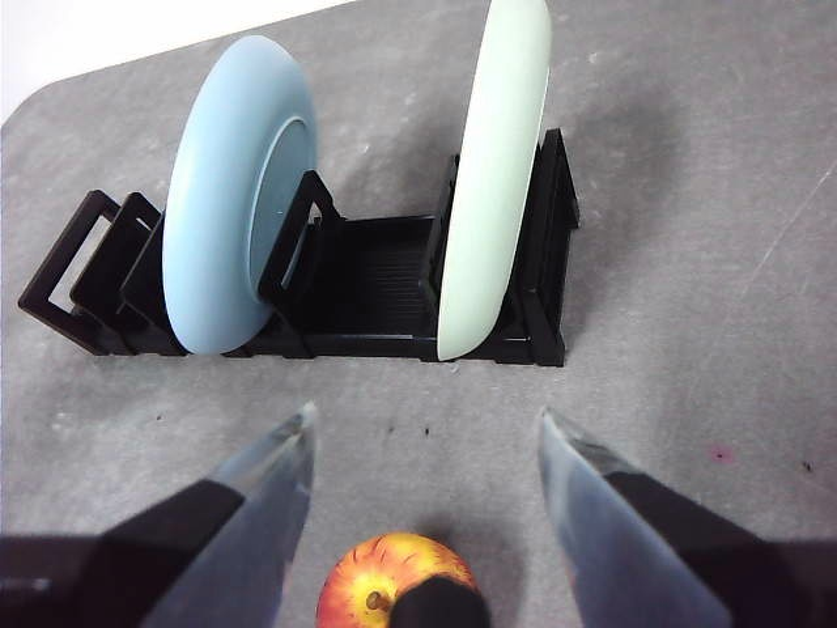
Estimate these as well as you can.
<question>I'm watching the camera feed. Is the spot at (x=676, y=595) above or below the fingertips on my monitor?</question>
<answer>Below.</answer>
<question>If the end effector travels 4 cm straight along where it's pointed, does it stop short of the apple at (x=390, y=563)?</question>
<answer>Yes.</answer>
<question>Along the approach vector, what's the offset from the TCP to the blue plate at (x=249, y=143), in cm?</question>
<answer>19.7 cm.</answer>
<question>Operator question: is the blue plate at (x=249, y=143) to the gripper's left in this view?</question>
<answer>Yes.</answer>
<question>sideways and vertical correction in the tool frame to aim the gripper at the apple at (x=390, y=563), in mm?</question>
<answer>17 mm left; 124 mm down.</answer>
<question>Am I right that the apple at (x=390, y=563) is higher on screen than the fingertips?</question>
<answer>No.</answer>
